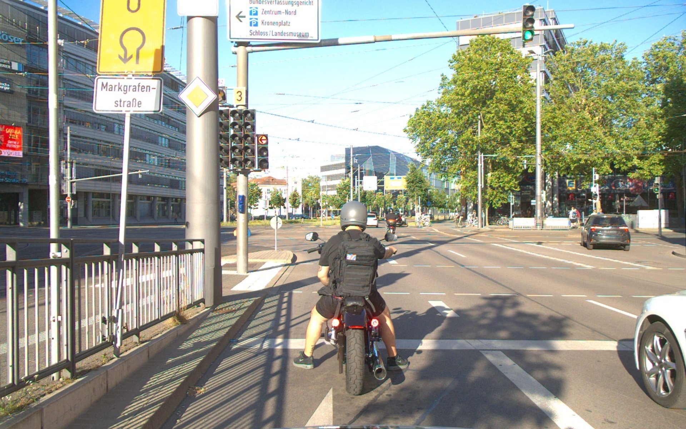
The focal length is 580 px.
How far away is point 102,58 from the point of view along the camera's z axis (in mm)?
5352

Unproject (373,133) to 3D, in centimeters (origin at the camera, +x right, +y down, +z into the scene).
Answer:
(132, -398, 3093)

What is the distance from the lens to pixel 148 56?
5202 millimetres

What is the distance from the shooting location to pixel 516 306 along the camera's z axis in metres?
9.62

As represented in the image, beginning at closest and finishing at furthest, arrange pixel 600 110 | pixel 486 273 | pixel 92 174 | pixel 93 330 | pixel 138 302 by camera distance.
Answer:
pixel 93 330
pixel 138 302
pixel 486 273
pixel 600 110
pixel 92 174

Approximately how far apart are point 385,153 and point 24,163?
156ft

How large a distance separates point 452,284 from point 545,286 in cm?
196

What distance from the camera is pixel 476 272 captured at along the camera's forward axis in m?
15.4

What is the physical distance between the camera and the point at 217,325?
283 inches

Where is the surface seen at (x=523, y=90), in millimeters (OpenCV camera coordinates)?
(18724, -12246, 61813)

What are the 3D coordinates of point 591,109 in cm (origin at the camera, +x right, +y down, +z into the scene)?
(2620, -1045, 6216)

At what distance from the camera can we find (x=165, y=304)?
20.2ft

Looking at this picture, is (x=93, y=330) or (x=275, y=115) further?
(x=275, y=115)

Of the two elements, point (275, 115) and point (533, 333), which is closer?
point (533, 333)

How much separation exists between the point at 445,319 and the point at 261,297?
3137 millimetres

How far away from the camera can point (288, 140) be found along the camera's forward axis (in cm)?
3326

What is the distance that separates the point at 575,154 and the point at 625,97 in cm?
864

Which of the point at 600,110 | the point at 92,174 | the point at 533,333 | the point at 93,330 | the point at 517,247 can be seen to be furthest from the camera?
the point at 92,174

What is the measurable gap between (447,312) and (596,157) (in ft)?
184

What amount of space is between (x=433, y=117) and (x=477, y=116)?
4.86 metres

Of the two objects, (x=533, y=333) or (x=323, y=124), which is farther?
(x=323, y=124)

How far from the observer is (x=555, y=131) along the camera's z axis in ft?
200

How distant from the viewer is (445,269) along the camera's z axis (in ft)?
52.5
